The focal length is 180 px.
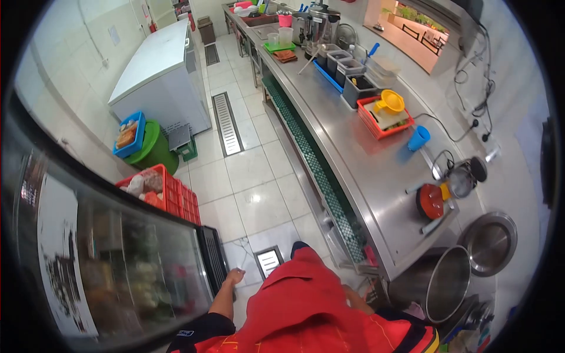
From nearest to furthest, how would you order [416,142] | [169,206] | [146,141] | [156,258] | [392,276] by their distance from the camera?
1. [392,276]
2. [156,258]
3. [416,142]
4. [169,206]
5. [146,141]

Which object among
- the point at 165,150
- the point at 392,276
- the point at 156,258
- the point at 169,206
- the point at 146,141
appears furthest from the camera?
the point at 165,150

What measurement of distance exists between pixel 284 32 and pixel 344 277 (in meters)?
1.932

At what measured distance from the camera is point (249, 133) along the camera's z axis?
1.858 m

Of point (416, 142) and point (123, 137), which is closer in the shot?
point (416, 142)

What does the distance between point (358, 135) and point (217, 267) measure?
1.220m

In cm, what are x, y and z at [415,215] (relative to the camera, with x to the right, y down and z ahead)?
(60.5, 22.5, 61.1)

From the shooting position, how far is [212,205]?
1.526m

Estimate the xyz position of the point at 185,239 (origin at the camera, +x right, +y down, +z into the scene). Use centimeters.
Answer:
(-58.5, 46.2, 95.2)

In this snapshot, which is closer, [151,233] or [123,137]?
[151,233]

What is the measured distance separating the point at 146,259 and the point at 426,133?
5.001ft

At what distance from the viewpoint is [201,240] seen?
1.064 meters

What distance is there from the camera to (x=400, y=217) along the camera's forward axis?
621mm

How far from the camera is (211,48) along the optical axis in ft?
8.838

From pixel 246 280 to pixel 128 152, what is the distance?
4.603 ft

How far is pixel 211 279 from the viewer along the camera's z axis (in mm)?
939

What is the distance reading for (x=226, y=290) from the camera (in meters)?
0.487

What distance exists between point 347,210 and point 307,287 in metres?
0.656

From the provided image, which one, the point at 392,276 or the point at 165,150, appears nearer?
the point at 392,276

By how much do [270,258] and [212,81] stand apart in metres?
2.302

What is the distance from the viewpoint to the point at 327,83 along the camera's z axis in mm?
1037

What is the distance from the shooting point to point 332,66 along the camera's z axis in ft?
3.084

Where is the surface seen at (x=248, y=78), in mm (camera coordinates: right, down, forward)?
(-418, -1208, 2289)
